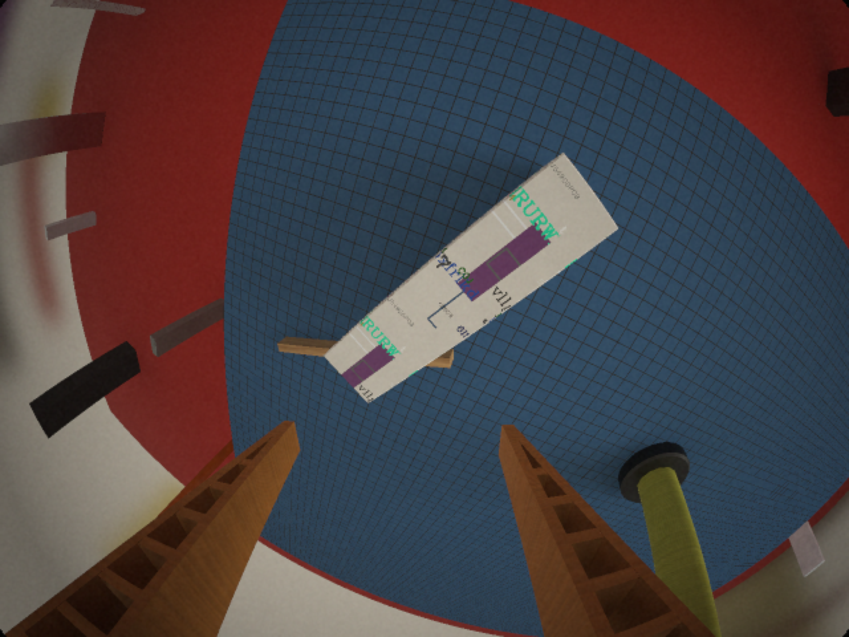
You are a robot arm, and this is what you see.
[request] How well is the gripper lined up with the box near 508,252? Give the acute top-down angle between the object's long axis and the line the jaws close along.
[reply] About 42°.
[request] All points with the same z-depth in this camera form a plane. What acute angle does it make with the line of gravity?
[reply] About 62°.
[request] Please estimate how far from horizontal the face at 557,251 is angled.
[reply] About 0°.
